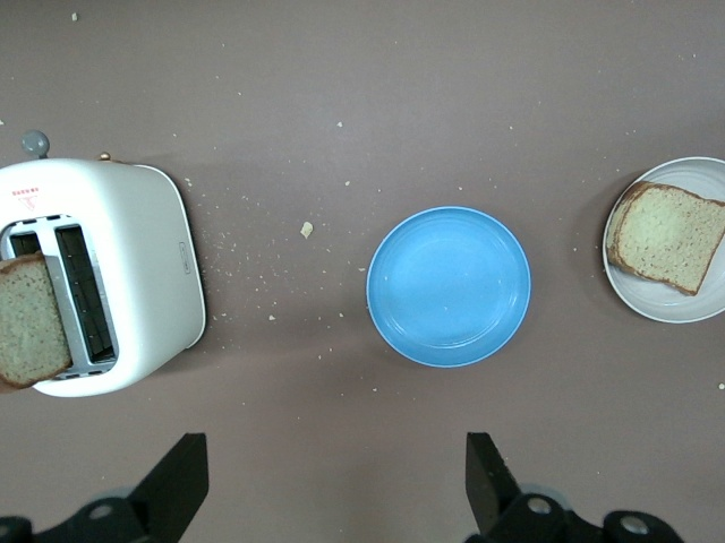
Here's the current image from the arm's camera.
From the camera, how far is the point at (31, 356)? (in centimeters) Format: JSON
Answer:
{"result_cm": 37.2}
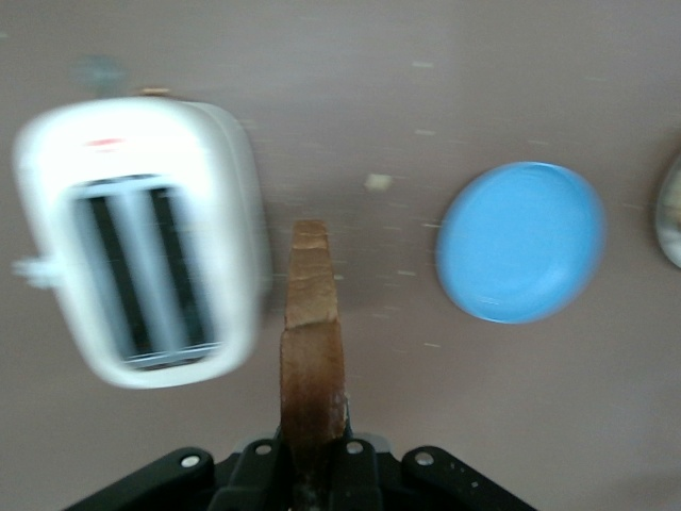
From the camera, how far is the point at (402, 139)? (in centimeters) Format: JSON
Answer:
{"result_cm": 45.7}
